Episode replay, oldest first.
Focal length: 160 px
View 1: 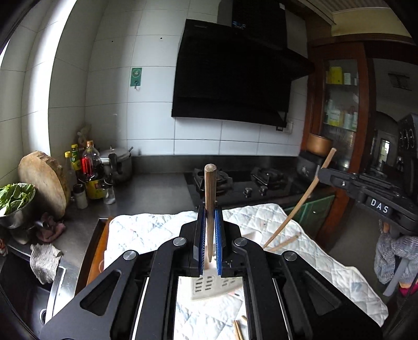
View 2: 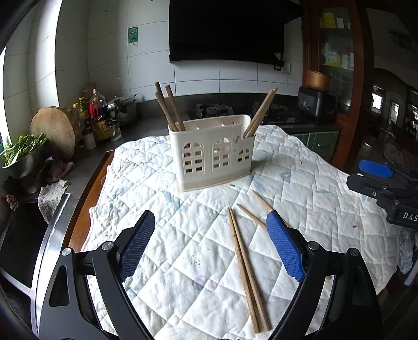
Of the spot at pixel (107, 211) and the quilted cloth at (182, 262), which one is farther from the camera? The spot at pixel (107, 211).
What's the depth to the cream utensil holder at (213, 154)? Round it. Roughly 0.34 m.
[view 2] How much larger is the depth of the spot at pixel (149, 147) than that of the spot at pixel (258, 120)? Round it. Roughly 0.26 m.
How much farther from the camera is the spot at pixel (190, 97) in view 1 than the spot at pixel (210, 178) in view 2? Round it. 0.55 m.
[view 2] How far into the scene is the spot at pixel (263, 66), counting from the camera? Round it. Roughly 1.08 m.
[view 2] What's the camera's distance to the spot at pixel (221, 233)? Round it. Roughly 0.27 m.
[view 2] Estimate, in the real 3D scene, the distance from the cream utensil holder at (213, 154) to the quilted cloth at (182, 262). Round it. Roughly 0.22 m.
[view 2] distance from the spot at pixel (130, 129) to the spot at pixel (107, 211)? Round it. Roughly 0.69 m.
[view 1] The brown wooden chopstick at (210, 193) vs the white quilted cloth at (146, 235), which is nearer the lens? The brown wooden chopstick.
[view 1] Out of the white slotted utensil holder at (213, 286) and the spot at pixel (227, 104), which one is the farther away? The spot at pixel (227, 104).
